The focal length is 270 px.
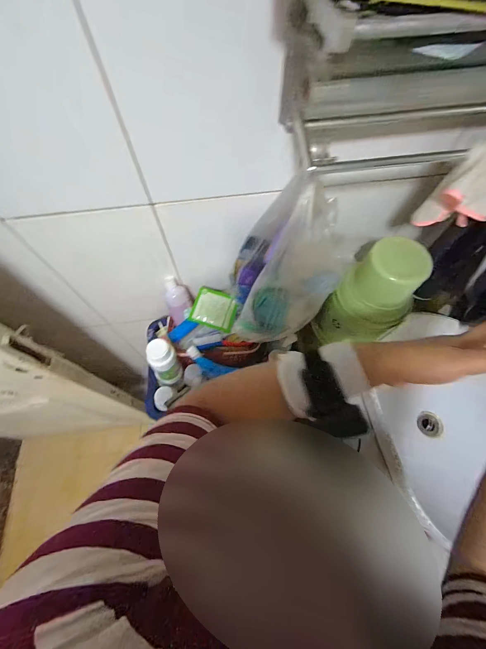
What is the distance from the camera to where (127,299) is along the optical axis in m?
0.825

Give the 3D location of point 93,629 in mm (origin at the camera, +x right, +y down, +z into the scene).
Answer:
(-79, 161, 145)

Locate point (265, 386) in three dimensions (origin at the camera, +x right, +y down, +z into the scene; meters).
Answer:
(0.027, 0.073, 0.324)

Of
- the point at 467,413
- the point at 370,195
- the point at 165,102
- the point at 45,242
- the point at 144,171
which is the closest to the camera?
the point at 165,102

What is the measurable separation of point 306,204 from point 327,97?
0.408 feet

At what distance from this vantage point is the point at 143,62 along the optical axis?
34.0cm

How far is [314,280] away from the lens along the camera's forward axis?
0.459 meters

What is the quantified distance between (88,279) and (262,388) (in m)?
0.604

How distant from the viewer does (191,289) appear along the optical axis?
70.1 cm

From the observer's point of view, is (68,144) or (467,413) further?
(467,413)

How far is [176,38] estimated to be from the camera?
343mm

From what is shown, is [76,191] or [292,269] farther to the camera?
[76,191]

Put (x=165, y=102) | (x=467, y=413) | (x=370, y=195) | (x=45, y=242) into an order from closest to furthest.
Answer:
(x=165, y=102)
(x=370, y=195)
(x=45, y=242)
(x=467, y=413)

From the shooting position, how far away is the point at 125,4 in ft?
0.973

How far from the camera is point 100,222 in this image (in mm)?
638

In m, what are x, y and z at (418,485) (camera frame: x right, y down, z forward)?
(0.507, 0.465, 0.794)

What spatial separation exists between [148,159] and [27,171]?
0.274m

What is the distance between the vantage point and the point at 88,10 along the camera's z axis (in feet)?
0.906

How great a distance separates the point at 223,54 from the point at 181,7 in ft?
0.227

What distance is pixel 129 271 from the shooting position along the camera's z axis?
77.0 cm

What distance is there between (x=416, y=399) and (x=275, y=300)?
64.2 cm

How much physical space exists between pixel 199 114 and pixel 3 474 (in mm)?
1858
